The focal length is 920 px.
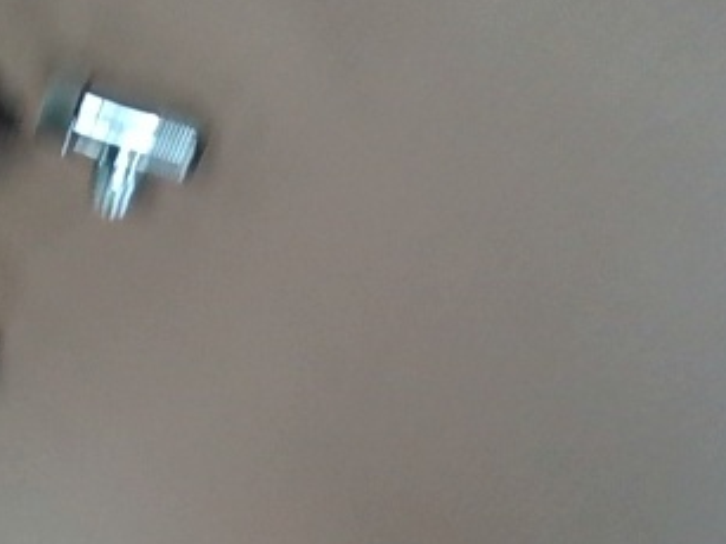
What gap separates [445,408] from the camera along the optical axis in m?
0.356

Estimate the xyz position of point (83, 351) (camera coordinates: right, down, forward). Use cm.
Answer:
(-12.0, 3.4, 38.4)

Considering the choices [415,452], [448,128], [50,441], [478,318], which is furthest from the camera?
[50,441]

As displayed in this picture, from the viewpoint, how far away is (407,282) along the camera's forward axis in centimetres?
34.1

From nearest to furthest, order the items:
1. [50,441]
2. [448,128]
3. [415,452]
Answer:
[448,128] → [415,452] → [50,441]

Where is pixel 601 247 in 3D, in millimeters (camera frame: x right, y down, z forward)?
(79, -8, 322)

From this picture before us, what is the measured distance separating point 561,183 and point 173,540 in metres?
0.236

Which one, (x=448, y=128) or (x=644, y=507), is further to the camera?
(x=644, y=507)

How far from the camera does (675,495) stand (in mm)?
349

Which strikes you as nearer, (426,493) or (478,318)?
(478,318)

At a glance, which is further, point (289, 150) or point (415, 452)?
point (415, 452)

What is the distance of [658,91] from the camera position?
0.302 meters

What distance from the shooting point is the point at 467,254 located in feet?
1.093

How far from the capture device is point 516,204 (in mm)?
323

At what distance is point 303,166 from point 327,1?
2.22 inches

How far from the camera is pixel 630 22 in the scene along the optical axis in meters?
0.296

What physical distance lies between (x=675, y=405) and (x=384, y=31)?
6.51 inches

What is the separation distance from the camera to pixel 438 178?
32.5 cm

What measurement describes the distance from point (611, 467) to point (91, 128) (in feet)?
0.749

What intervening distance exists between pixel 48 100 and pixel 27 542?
23.2 centimetres

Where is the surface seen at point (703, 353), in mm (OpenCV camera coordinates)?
(116, 29, 328)

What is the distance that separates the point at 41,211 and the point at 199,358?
0.087 metres

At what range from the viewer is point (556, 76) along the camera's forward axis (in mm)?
306
